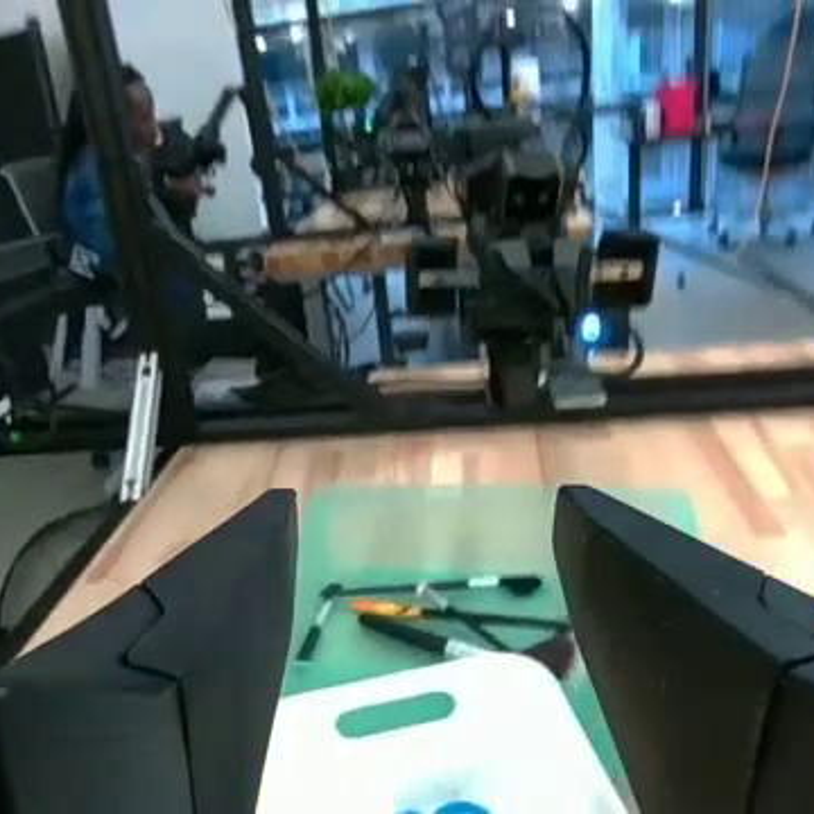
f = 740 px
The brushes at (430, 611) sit 401 millimeters from the gripper's fingertips.
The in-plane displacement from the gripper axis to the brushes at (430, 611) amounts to 28 millimeters right and 247 millimeters down.
